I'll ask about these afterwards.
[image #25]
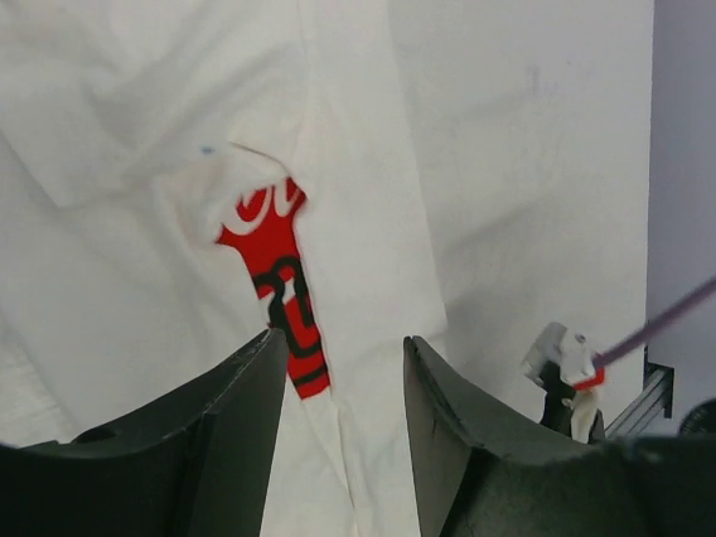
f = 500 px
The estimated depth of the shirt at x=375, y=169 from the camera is 34.0 centimetres.
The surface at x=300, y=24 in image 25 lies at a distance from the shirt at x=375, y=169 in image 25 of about 10.0 centimetres.
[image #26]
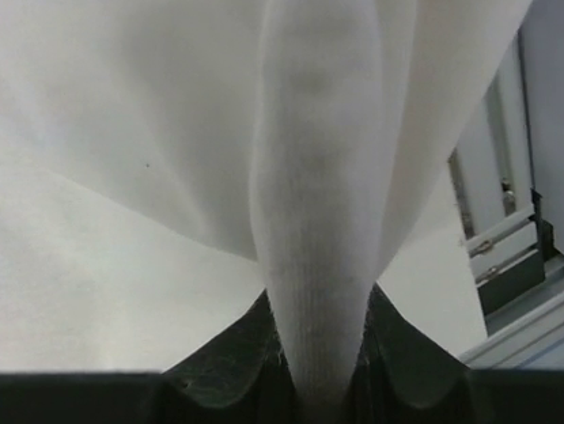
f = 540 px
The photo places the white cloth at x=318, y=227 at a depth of 11.4 centimetres.
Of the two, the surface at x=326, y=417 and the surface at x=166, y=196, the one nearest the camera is the surface at x=326, y=417.
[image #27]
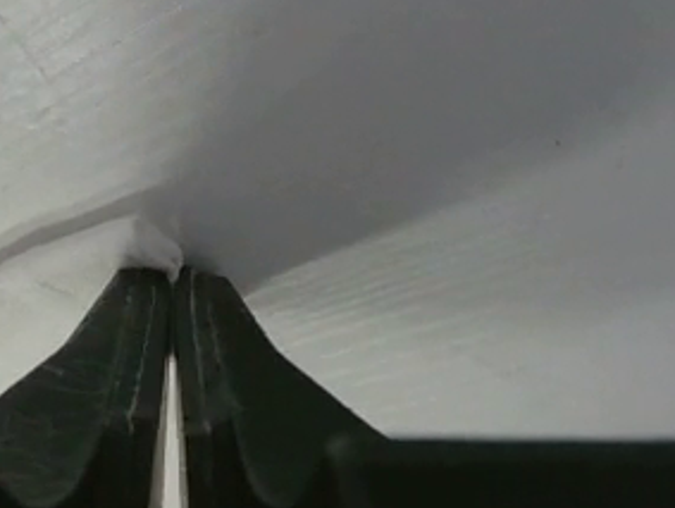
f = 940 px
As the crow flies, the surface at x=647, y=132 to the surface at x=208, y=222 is 5.9 centimetres.
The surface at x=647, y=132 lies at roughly 12.6 centimetres from the camera.
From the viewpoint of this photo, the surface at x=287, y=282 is 14.6 centimetres away.
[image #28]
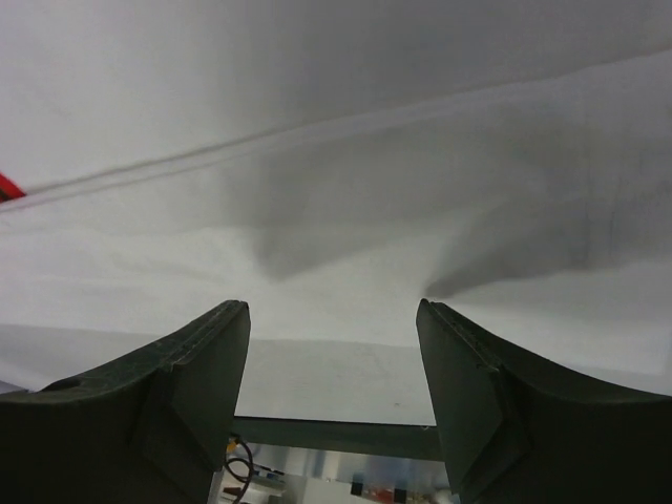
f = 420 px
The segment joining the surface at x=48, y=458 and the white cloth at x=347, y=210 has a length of 9.2 centimetres.
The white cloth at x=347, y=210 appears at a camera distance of 12.4 centimetres.
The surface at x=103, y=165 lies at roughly 13.2 centimetres from the camera.
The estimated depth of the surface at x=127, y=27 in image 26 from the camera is 16.6 centimetres.
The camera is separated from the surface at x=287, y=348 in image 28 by 23.9 centimetres.
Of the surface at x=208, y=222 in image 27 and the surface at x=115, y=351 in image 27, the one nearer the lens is the surface at x=115, y=351 in image 27.
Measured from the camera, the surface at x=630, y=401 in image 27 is 16.9 centimetres away.
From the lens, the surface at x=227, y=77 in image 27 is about 11.7 centimetres away.
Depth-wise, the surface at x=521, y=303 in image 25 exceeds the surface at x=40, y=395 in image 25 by 23.9 centimetres.
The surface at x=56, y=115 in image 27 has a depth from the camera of 12.1 centimetres.
